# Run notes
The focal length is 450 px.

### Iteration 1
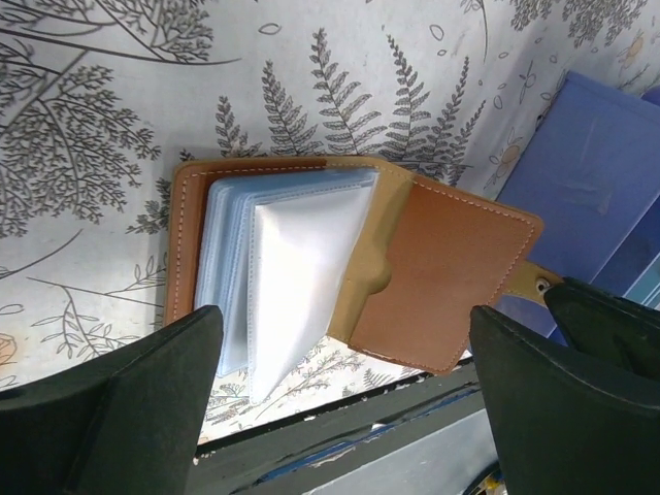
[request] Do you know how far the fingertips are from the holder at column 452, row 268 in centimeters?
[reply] 7.1 cm

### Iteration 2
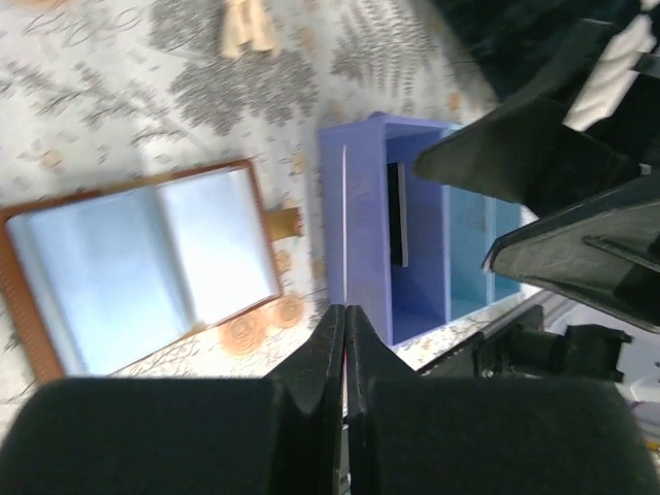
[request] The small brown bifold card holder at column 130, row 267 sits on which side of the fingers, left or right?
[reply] left

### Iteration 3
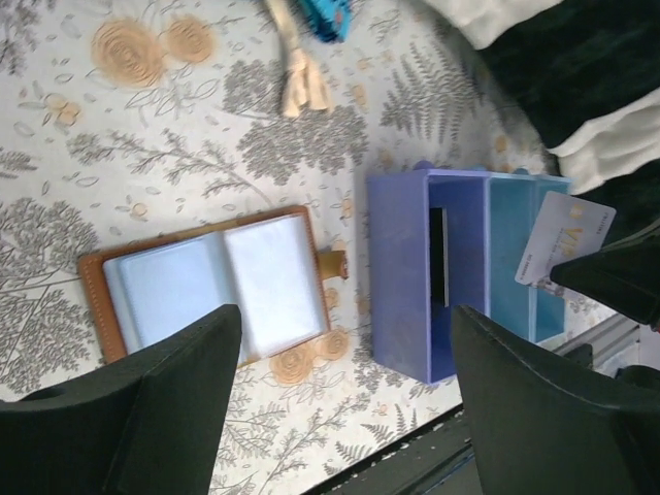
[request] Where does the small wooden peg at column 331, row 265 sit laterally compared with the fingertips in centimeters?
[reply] left: 1.6 cm
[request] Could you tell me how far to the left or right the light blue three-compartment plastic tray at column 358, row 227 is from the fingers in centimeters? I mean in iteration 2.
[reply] right: 0.5 cm
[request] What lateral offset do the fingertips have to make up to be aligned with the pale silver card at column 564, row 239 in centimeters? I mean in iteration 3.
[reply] right: 18.0 cm
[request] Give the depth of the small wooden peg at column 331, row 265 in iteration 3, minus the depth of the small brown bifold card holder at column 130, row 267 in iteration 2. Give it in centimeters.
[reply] 11.1 cm
